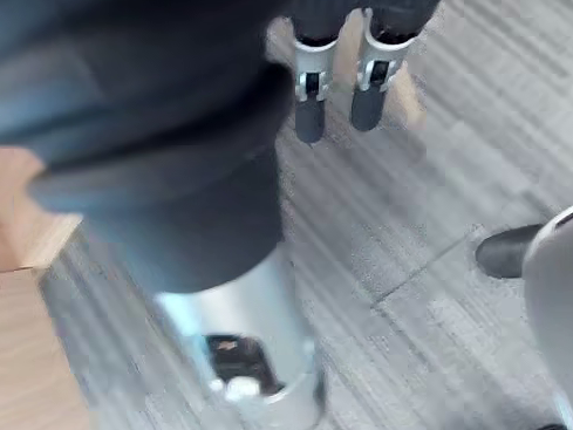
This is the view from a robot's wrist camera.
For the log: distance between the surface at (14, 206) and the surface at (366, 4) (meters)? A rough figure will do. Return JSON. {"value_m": 1.14}
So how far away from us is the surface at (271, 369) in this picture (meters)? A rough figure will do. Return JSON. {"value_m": 0.16}
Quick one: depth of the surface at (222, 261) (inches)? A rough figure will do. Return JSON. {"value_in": 5}
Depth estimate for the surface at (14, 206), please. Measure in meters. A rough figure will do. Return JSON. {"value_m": 0.93}
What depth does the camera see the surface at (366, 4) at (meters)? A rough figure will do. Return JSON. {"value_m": 0.08}
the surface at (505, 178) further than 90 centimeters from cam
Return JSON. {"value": false}
